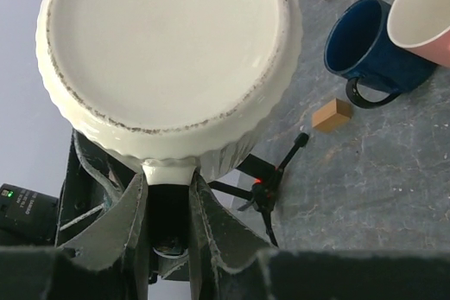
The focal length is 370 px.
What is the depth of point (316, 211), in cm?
50.6
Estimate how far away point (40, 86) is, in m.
0.747
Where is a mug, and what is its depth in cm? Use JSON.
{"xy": [390, 60], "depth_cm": 38.2}
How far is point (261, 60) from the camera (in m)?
0.108
